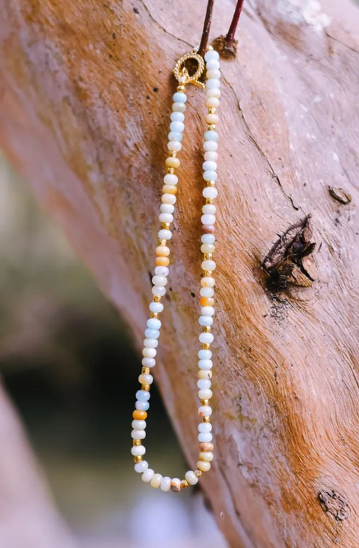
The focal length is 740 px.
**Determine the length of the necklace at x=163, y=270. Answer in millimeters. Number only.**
206

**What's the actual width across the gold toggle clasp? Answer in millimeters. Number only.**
13

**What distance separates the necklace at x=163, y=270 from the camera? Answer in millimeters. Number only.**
350

